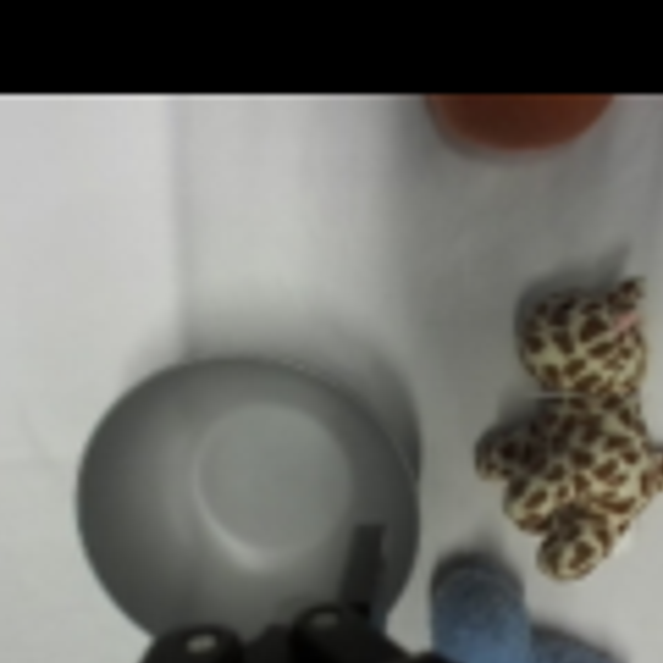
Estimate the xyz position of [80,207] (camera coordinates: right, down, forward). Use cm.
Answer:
(-12.8, -6.2, 39.7)

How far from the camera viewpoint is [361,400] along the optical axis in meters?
0.386

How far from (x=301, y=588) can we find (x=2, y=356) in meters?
0.212

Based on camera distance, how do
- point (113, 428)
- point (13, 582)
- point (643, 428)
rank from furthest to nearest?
point (13, 582) → point (113, 428) → point (643, 428)

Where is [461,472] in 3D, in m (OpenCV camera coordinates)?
(0.076, 0.082, 0.382)

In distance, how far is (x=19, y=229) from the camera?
403mm

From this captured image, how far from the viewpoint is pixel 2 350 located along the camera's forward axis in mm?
414

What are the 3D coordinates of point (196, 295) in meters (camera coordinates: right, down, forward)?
(-0.072, -0.018, 0.393)

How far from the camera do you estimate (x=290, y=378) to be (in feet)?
1.217

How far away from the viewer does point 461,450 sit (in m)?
0.380

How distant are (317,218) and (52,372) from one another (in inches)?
6.87

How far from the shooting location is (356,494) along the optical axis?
385 mm

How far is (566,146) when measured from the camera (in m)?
0.352

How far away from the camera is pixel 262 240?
38.3 centimetres

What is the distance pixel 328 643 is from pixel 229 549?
0.323 metres

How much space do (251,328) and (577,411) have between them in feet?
0.603

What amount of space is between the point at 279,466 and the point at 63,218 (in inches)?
6.80

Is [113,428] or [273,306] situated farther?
[273,306]

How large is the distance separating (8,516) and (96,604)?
0.074m

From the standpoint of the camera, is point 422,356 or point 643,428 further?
point 422,356

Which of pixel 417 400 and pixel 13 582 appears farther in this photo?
pixel 13 582

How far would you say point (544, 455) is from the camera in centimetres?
31.5

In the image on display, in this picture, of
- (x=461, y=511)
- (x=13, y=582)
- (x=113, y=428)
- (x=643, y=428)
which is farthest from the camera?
(x=13, y=582)
